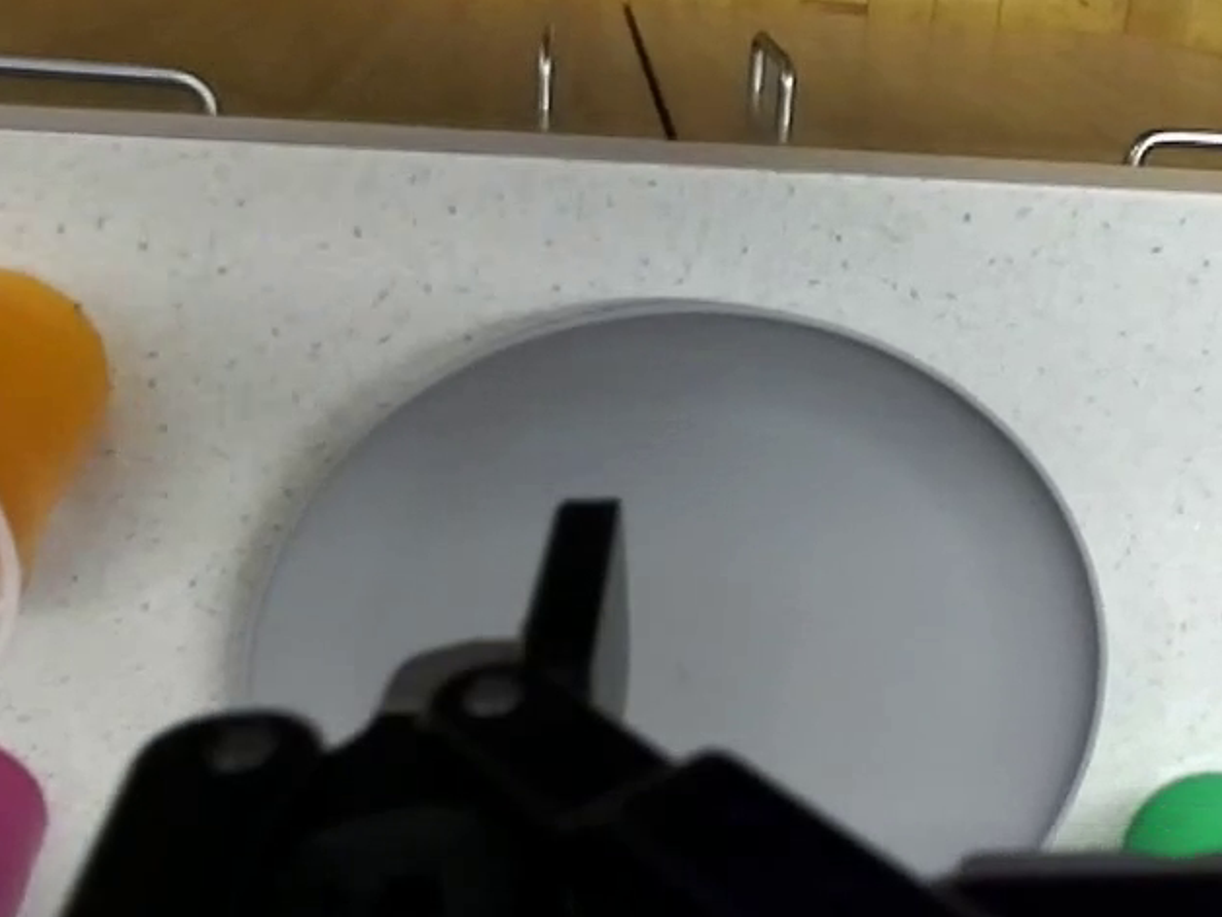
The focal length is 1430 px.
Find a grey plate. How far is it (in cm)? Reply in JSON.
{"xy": [861, 606], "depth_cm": 44.6}
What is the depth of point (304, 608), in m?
0.421
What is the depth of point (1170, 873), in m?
0.097
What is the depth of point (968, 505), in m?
0.435
